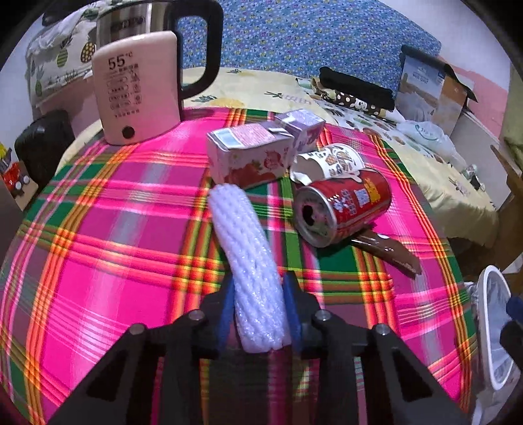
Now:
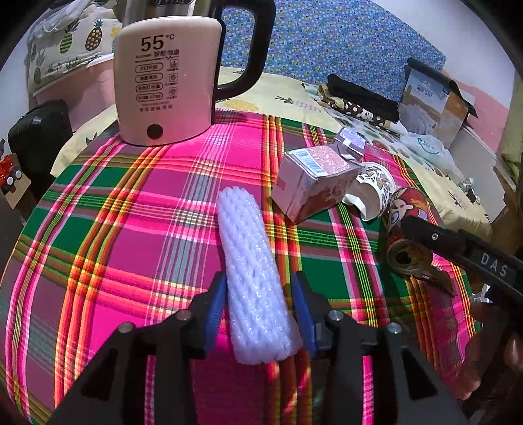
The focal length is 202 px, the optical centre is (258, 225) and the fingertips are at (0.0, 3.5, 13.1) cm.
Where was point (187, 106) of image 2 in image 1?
[153, 109]
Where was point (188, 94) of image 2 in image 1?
[152, 99]
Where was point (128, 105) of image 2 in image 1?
[106, 113]
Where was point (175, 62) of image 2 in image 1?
[136, 74]
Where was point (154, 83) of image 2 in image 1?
[122, 93]
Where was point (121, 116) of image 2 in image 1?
[103, 123]
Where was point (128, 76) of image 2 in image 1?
[102, 90]
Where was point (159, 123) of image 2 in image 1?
[130, 125]
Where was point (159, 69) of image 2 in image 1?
[125, 82]
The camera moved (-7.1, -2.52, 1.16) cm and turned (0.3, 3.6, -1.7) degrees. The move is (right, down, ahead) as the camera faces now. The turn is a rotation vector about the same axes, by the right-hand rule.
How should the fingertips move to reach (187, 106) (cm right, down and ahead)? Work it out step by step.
Same point in image 1: (153, 109)
Lens distortion: too large to triangulate
Estimated depth ≈ 19.5 cm
Right of the camera ≈ -8.3 cm
Down from the camera ≈ -13.9 cm
Offset = (right, down, depth) - fingertips = (-8.3, -13.9, 19.5) - (0.0, 3.5, 13.1) = (-8.3, -17.4, 6.4) cm
If I closed now, would that point be between the fingertips? no
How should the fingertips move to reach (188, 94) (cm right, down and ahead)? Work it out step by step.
Same point in image 1: (152, 99)
Lens distortion: too large to triangulate
Estimated depth ≈ 18.4 cm
Right of the camera ≈ -8.0 cm
Down from the camera ≈ -14.8 cm
Offset = (right, down, depth) - fingertips = (-8.0, -14.8, 18.4) - (0.0, 3.5, 13.1) = (-8.0, -18.3, 5.3) cm
If I closed now, would that point be between the fingertips? no
